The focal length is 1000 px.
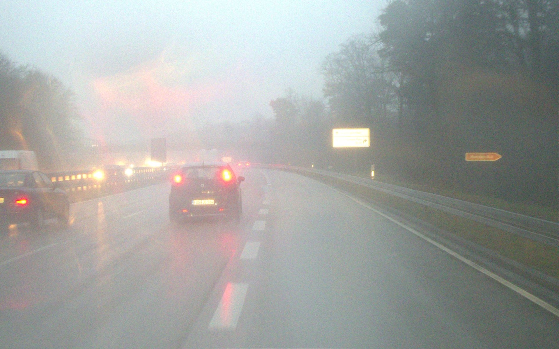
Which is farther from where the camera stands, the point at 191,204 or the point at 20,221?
the point at 191,204

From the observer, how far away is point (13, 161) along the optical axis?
20.1 m

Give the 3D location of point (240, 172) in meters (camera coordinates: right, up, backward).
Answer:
(-0.85, -0.04, -22.52)

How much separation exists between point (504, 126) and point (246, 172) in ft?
74.6

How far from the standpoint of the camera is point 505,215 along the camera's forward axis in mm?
42713

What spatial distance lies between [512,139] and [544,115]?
1631 millimetres

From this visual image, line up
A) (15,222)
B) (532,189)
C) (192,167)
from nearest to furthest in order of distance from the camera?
(15,222)
(192,167)
(532,189)

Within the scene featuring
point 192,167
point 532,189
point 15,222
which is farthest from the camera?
point 532,189

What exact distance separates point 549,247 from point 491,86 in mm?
27126

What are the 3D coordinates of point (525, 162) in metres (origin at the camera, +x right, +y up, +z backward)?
(10.58, 0.35, -42.53)

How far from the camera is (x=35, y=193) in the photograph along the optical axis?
2039cm

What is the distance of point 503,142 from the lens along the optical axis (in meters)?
42.7

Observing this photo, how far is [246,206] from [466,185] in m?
22.4

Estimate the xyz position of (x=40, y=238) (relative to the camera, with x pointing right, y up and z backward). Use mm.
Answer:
(-4801, -1353, -20191)

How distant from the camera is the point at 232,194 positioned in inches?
884

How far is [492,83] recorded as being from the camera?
42.7 meters

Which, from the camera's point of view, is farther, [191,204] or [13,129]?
[191,204]

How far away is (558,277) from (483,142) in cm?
3125

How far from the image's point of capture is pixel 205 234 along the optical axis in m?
22.4

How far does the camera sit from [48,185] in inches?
798

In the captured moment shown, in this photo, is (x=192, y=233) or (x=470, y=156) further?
(x=470, y=156)

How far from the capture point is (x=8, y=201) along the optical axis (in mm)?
20047

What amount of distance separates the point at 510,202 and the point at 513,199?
0.18 metres
